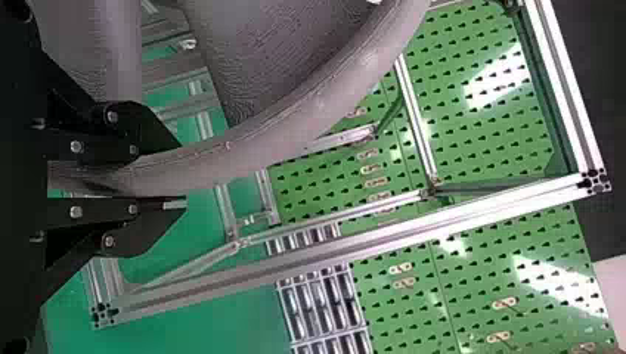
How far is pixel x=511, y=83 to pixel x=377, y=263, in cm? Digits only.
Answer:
78
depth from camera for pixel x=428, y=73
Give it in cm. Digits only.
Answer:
110
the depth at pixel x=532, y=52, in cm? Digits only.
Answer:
27
